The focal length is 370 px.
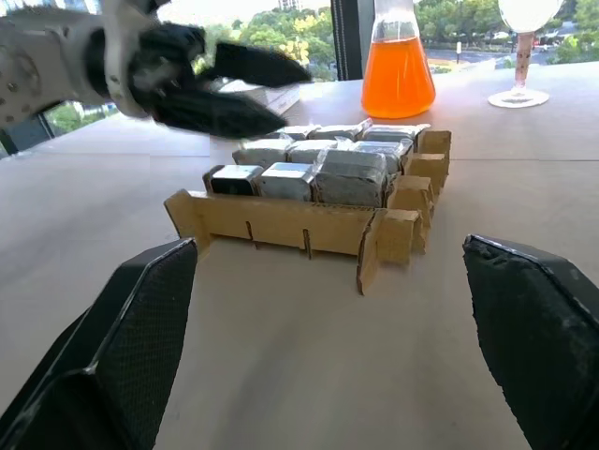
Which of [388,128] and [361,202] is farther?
[388,128]

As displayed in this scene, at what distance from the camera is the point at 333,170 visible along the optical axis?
23.8 centimetres

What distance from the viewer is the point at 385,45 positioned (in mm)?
449

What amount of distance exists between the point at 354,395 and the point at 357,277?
0.071 m

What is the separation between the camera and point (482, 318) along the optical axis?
90mm

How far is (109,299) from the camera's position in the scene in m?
0.066

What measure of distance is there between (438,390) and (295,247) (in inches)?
5.64

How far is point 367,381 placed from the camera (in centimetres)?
16.4

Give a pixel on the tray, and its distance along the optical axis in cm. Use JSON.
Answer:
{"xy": [291, 224], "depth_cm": 24.9}

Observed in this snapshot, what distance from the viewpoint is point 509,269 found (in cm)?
7.8

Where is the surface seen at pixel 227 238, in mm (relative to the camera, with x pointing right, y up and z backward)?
(-53, -11, -293)

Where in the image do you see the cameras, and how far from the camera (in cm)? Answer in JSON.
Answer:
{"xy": [309, 169], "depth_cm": 26.0}

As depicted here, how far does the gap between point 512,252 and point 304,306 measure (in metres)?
0.147

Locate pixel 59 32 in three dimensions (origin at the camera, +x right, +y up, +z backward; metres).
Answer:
(-0.154, 0.126, -0.239)

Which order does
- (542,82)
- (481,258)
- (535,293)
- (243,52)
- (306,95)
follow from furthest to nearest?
1. (306,95)
2. (542,82)
3. (243,52)
4. (481,258)
5. (535,293)

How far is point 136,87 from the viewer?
238mm

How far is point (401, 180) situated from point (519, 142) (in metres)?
0.180

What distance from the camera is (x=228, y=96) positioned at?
0.747 feet

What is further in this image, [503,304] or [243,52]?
[243,52]
